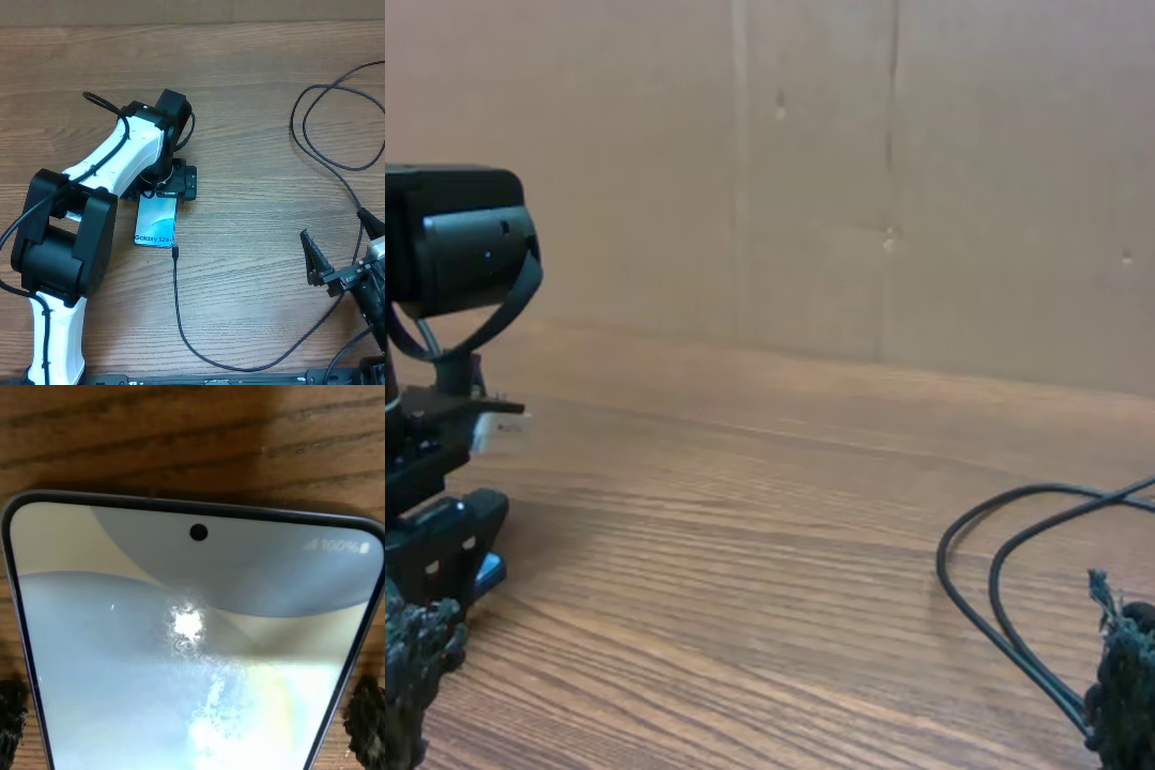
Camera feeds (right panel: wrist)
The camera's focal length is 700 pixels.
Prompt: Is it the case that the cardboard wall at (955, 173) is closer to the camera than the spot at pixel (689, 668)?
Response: nope

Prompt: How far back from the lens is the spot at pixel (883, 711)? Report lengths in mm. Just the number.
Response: 305

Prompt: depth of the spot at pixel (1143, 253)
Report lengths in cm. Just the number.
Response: 53.5

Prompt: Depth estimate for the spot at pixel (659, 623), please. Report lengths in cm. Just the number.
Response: 35.8

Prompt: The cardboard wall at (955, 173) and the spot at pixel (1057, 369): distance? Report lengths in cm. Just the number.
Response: 18.7

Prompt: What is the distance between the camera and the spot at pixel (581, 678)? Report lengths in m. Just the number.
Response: 0.327

